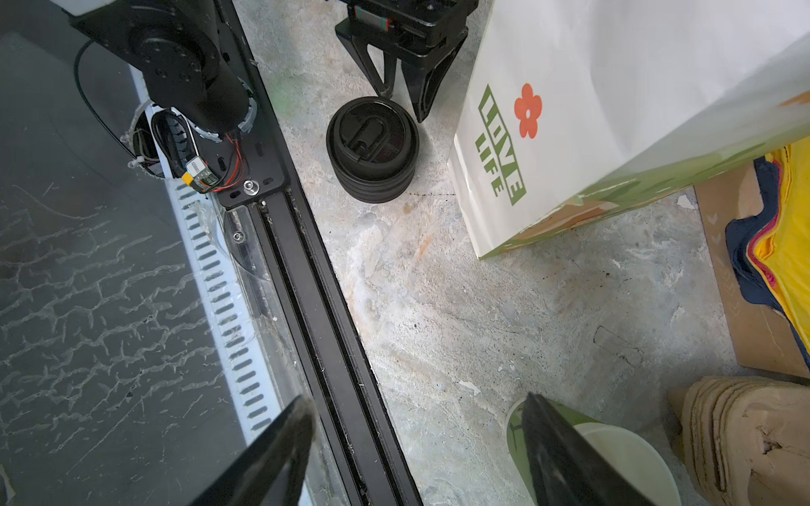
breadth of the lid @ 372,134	9cm.
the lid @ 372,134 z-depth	27cm.
